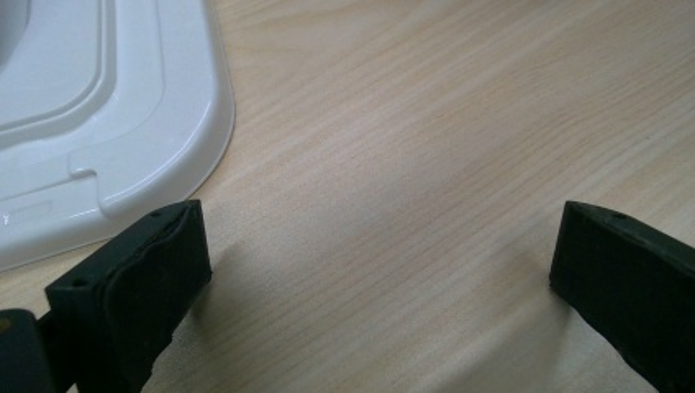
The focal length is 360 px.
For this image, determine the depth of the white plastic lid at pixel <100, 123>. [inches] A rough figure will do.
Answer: 4 in.
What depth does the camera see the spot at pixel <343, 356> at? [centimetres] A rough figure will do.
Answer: Approximately 9 cm.
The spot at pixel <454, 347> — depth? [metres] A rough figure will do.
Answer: Around 0.09 m.
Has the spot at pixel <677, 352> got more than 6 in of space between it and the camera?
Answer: No.
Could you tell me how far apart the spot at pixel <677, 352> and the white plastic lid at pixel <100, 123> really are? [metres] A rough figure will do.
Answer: I get 0.15 m.
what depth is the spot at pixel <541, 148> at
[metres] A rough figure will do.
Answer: I'd estimate 0.12 m.
